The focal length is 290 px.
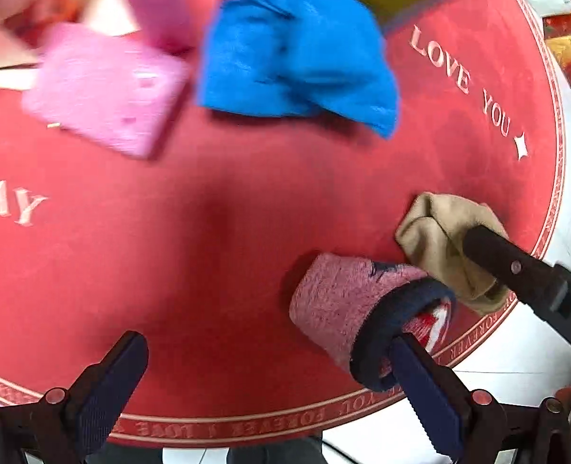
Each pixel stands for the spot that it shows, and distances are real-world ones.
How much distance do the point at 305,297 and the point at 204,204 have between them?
62mm

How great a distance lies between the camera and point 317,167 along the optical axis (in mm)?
140

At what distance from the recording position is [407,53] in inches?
5.55

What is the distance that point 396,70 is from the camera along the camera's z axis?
141mm

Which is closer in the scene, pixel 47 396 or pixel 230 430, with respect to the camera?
pixel 47 396

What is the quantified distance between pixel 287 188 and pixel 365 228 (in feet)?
0.157

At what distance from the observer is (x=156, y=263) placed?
12.8 cm

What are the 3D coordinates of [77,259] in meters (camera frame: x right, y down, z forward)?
(-0.101, 0.012, 0.116)

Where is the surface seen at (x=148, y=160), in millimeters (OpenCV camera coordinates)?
(-60, -33, 117)

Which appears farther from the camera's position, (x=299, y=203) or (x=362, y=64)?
(x=299, y=203)

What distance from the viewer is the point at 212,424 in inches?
6.02

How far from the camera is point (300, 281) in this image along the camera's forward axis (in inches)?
5.87

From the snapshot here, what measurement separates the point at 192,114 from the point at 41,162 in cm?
7.9

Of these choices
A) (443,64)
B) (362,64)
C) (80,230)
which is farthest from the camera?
(443,64)

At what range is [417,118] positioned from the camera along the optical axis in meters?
0.150

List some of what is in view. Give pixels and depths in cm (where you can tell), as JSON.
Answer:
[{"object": "tan sock", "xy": [441, 238], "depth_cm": 14.6}, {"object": "blue cloth", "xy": [294, 53]}, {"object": "dark cuff", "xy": [380, 326], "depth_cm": 9.8}]

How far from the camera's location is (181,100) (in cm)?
11.6

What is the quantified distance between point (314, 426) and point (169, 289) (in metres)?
0.141
